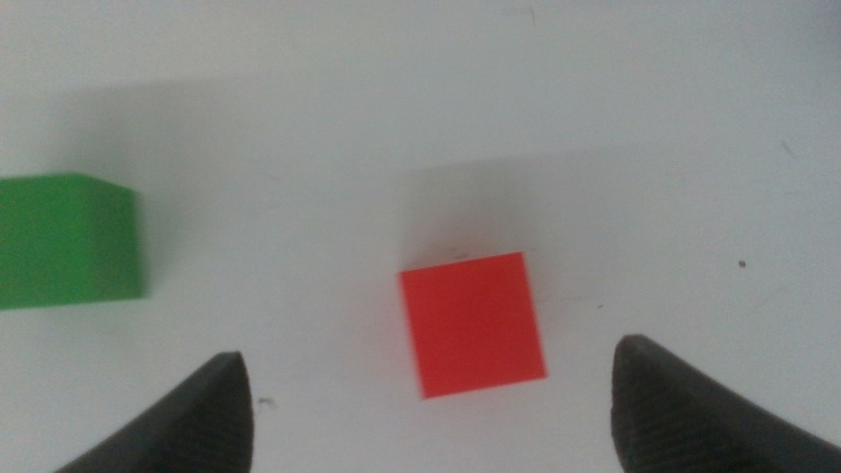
> Work out how far left or right the red cube is from the claw. (in millimetres)
Right 16mm
> Along the line the hand is pointing, how far ahead of the fingertips does the red cube lie? (in millimetres)
Around 97mm
